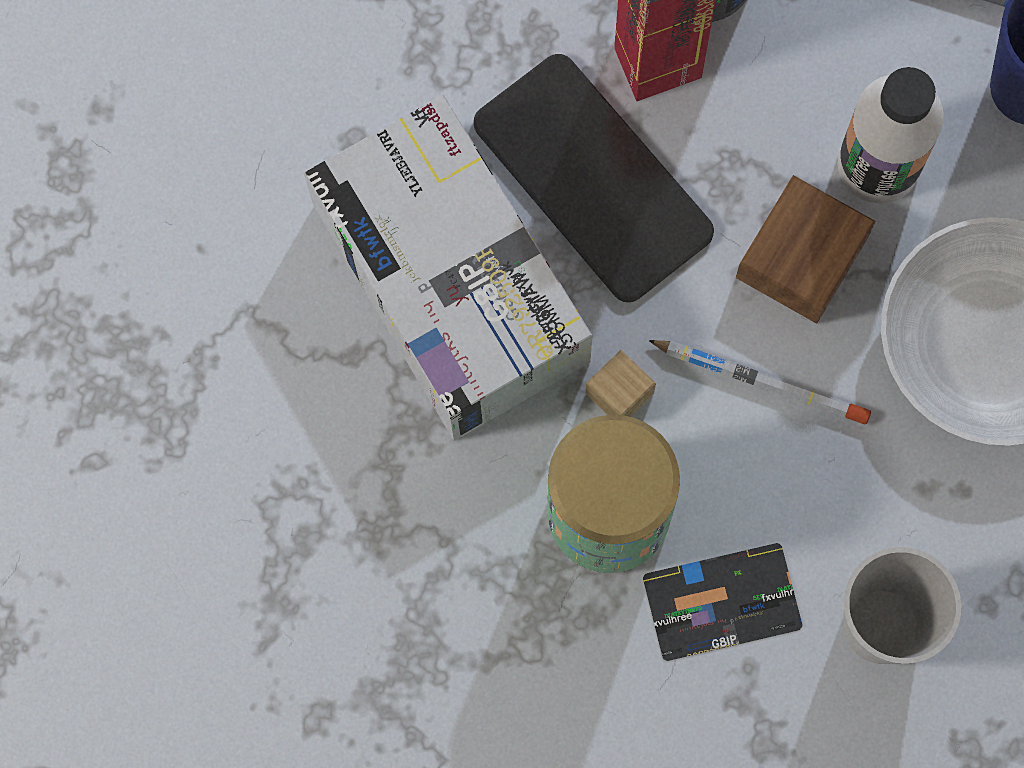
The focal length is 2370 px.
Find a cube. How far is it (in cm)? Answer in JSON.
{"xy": [620, 386], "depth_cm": 141.8}
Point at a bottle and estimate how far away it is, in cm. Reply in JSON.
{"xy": [890, 136], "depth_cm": 137.9}
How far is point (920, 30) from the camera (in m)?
1.501
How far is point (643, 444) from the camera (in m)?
1.327
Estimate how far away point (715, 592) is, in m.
1.417
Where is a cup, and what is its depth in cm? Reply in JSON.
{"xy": [900, 607], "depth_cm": 141.0}
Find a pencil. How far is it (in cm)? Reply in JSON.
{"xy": [764, 381], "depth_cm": 143.9}
